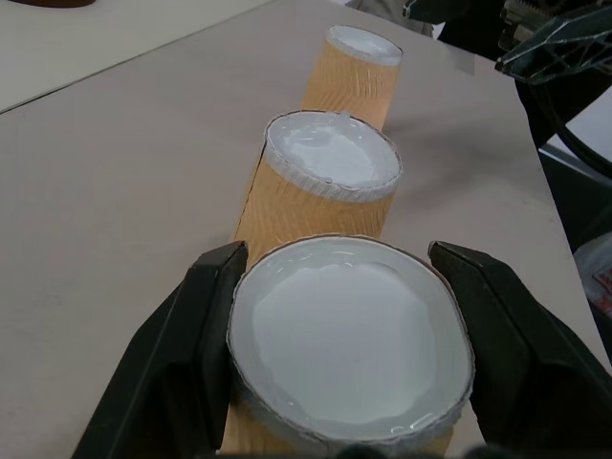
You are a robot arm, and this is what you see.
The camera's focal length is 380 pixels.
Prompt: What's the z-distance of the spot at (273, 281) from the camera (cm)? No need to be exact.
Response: 8

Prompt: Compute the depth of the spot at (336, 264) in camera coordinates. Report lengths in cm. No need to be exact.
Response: 8

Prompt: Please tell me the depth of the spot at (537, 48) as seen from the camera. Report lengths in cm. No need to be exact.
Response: 15

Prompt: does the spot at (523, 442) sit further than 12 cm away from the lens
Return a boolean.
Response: False

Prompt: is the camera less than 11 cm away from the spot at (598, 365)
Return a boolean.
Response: True

